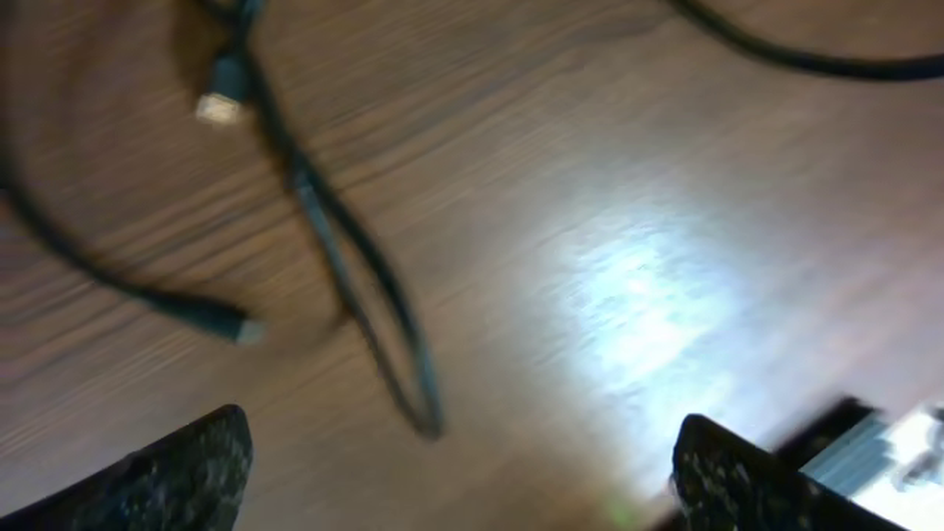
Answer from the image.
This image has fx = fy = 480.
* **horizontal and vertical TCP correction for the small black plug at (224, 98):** left by 0.103m / up by 0.048m
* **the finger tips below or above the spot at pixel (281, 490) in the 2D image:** above
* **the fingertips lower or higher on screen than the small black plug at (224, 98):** lower
